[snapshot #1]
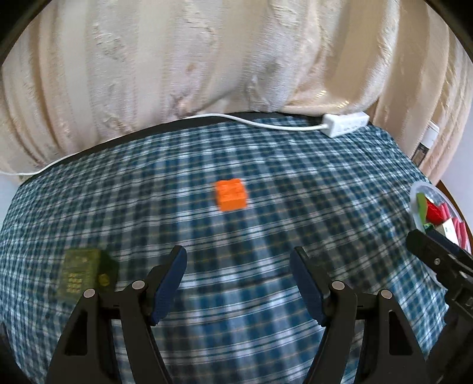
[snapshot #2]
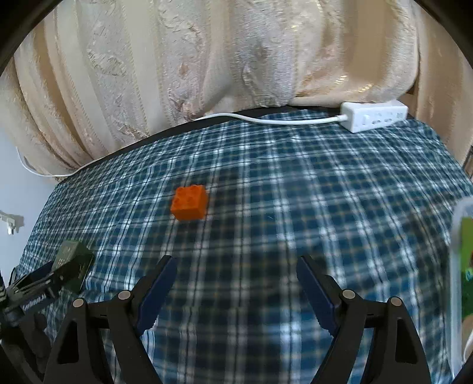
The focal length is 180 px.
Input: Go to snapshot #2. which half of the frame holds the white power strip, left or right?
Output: right
